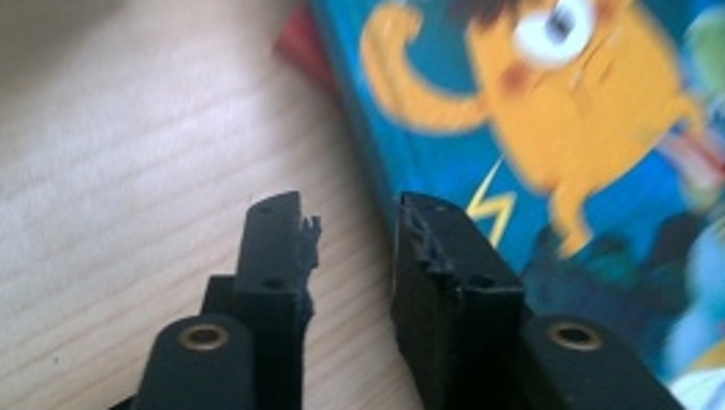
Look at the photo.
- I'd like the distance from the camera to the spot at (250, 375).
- 6.6 centimetres.
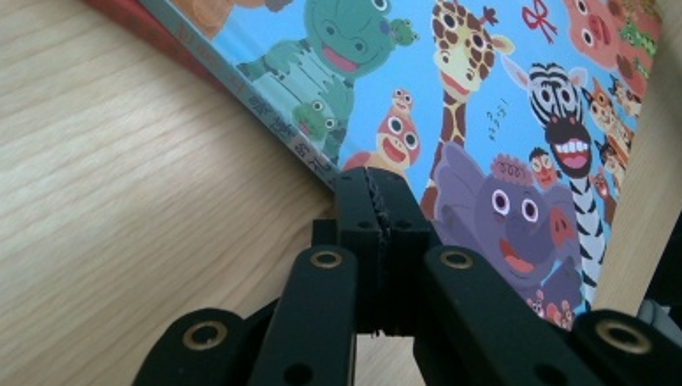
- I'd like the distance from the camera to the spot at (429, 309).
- 7.6 centimetres.
